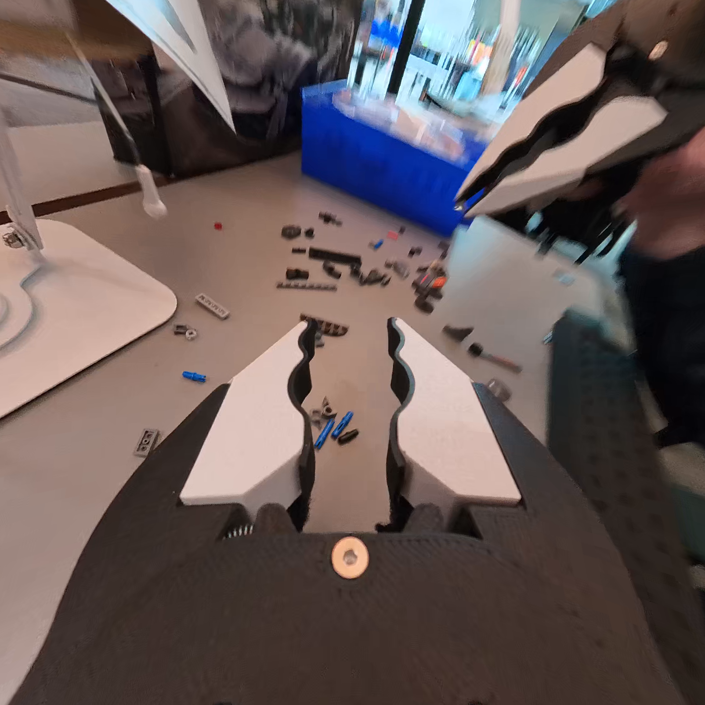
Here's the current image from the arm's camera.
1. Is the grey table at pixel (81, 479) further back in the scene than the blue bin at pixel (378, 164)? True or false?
false
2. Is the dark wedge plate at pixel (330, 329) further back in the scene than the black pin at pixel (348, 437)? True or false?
true
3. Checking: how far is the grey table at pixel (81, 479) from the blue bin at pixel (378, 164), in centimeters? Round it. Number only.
47
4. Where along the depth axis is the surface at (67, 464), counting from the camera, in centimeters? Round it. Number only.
16
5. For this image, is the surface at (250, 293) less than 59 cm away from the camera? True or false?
true
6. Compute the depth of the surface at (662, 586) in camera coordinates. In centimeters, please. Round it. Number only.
19
